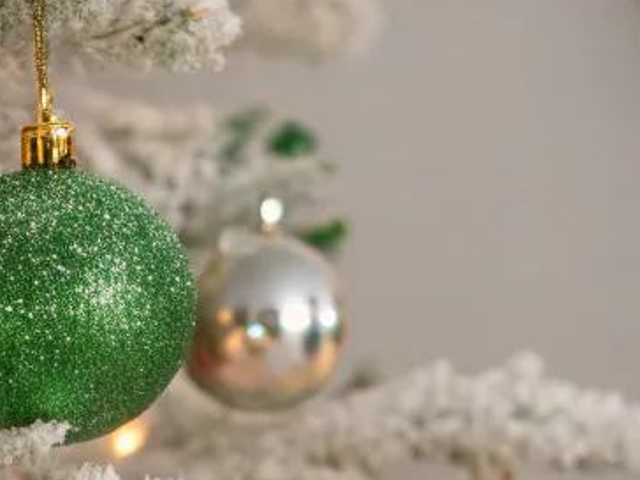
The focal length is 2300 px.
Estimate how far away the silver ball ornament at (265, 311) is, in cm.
96.7
